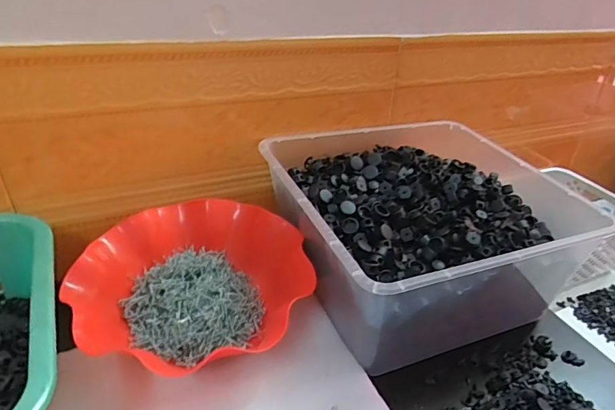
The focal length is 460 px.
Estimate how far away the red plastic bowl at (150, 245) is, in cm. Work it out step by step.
Edge pixels: (59, 286), (316, 284)
Actual span ≈ 26.2 cm
Apparent span = √((316 − 59)² + (286 − 284)²) = 257 px
Distance from the camera = focal length × actual span ÷ apparent span = 460 × 26.2 ÷ 257 = 46.9 cm
